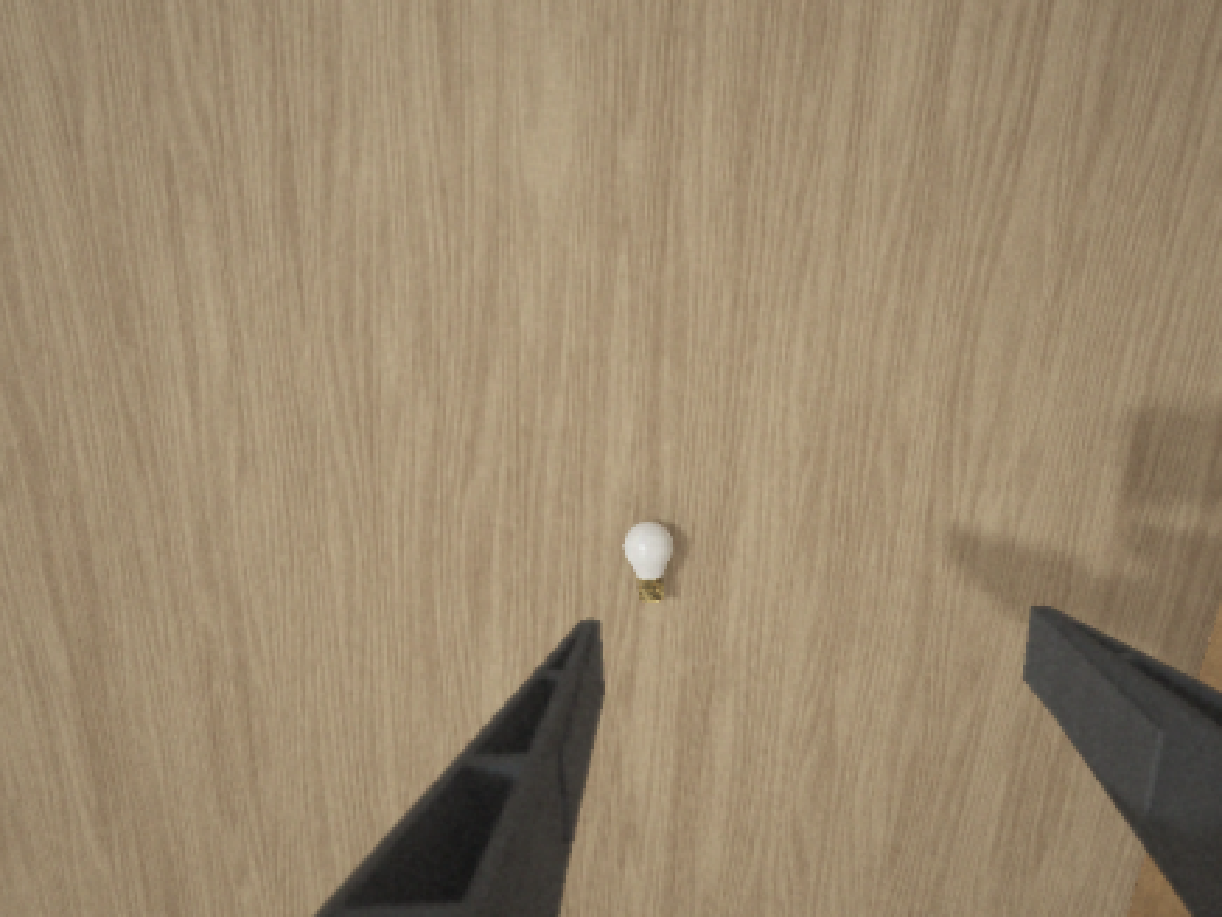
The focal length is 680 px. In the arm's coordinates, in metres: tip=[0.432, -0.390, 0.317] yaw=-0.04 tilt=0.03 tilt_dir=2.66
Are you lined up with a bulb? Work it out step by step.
Bulb: pixel (648, 559)
Where the gripper would land: (748, 419)
Error right in the picture ≈ -0.052 m
Error up in the picture ≈ -0.066 m
Picture right, in the arm's axes = (cos(yaw), sin(yaw)) = (cos(-0.04), sin(-0.04)) = (0.999, -0.040)
Picture up, in the arm's axes = (-sin(yaw), cos(yaw)) = (0.040, 0.999)
Move = error right · picture right + error up · picture up = -0.052 · (0.999, -0.040) + (-0.066) · (0.040, 0.999) = (-0.055, -0.064) m
New position = tip + move = (0.432, -0.390) + (-0.055, -0.064) = (0.377, -0.454) m
Distance to move = √((-0.055)² + (-0.064)²) = 0.084 m
Lined up (within 0.02 m)? 0.084 ≥ 0.02, so no
